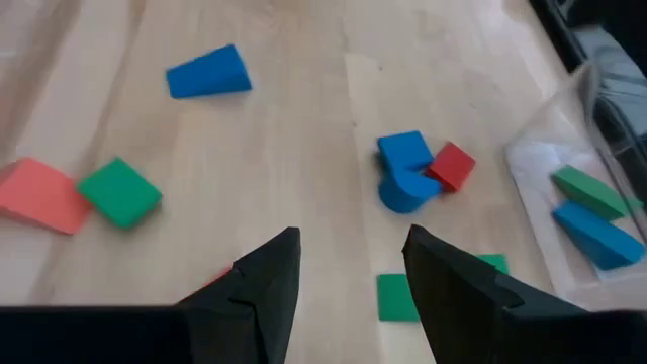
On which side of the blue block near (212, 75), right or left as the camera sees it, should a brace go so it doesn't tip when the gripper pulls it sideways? right
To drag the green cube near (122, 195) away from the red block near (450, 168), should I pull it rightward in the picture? no
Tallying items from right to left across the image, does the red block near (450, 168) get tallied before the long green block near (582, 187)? no
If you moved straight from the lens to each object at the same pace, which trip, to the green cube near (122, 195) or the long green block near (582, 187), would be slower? the long green block
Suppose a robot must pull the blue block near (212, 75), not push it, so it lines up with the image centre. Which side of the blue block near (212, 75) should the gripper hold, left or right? right
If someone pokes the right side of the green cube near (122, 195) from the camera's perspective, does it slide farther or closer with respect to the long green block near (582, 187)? farther
